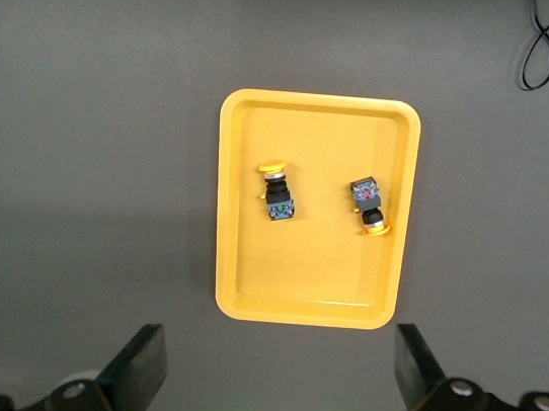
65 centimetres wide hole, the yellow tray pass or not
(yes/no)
Yes
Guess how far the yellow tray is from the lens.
59.2 centimetres from the camera.
